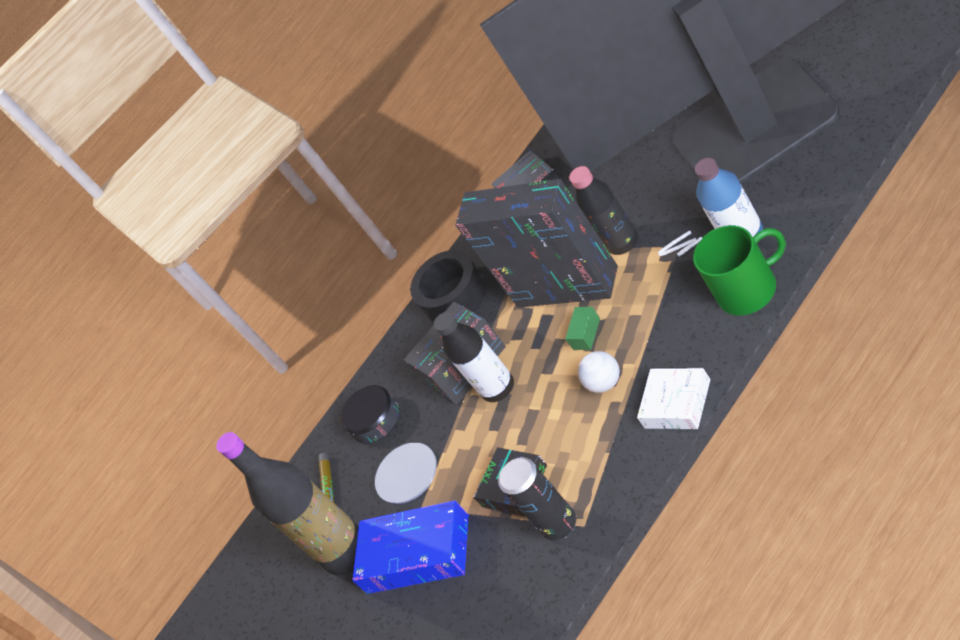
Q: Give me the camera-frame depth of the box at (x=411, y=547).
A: 2.15 m
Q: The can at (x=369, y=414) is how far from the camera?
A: 2.34 m
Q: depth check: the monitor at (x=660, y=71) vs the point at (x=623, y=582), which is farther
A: the point at (x=623, y=582)
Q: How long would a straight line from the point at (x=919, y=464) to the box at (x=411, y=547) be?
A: 1.14 m
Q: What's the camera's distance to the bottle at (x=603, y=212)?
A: 2.28 m
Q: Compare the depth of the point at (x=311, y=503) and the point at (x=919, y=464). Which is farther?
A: the point at (x=919, y=464)
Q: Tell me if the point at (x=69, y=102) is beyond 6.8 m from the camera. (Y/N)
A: N
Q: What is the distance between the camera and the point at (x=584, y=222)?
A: 2.25 m
